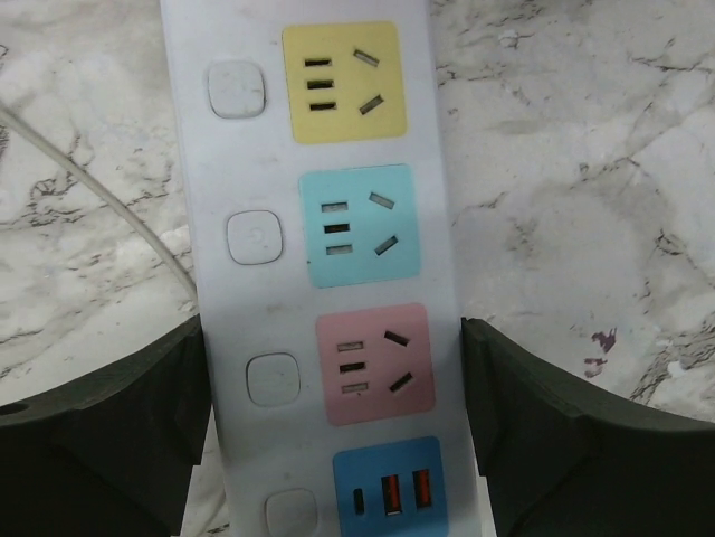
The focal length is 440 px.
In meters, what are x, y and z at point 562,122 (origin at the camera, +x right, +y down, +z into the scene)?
(0.077, -0.058, 0.167)

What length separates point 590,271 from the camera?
0.17m

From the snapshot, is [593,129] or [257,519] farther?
[593,129]

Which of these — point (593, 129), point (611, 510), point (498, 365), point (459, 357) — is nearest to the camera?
point (611, 510)

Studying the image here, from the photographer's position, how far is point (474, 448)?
0.13 m

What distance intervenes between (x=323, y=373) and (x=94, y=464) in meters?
0.06

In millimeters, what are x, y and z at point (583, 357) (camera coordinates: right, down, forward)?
(88, 33, 173)

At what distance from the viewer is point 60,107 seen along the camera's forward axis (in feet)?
0.49

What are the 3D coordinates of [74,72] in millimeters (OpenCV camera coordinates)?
(-99, -69, 149)

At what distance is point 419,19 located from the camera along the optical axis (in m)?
0.13

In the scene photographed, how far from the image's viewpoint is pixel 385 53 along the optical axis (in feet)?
0.42

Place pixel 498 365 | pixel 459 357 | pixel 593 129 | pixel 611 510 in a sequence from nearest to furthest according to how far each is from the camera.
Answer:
1. pixel 611 510
2. pixel 498 365
3. pixel 459 357
4. pixel 593 129

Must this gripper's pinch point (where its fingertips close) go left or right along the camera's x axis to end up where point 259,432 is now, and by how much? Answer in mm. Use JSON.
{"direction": "left", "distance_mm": 23}

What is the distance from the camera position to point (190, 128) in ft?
0.40

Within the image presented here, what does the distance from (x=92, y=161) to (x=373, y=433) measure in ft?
0.43

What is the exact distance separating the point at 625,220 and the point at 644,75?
57 mm

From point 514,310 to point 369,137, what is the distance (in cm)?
8.8

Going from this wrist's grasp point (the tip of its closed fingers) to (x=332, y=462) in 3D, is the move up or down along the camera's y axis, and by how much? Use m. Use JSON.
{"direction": "down", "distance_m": 0.037}

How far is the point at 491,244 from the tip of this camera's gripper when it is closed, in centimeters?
6.6

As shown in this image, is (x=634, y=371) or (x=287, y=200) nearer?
(x=287, y=200)

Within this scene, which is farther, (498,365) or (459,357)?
(459,357)

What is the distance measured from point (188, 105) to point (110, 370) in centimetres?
7.4

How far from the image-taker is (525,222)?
167 mm

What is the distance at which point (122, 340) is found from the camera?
6.12 inches

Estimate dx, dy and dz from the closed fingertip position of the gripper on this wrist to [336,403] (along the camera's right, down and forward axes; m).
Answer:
(0.000, 0.019, -0.021)

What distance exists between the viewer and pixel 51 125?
0.490 feet
